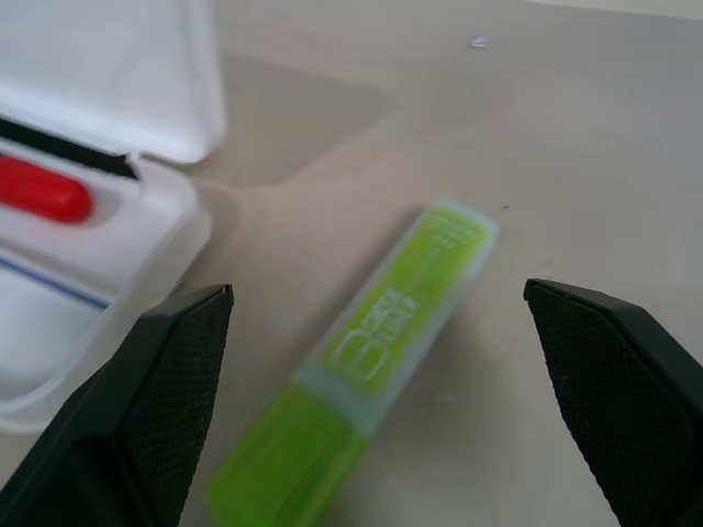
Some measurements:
**Distance from camera: which is greater, the spot at (578,356) or the spot at (495,228)? Format: JSON**
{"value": "spot at (495,228)"}

**How far is the spot at (634,490) from me, looking through this camera? (in meters) Format: JSON**
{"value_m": 0.065}

**Tell me the distance from the camera to the spot at (175,261). (in meters) Format: JSON**
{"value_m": 0.147}

**Tell me the distance from the viewpoint to the spot at (354,242). (in meters) Format: JSON**
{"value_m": 0.156}

**Range to the spot at (388,112)? (in meters) Format: JSON**
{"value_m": 0.206}

**Let me know the depth of the spot at (204,436). (in meters) Format: JSON**
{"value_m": 0.081}

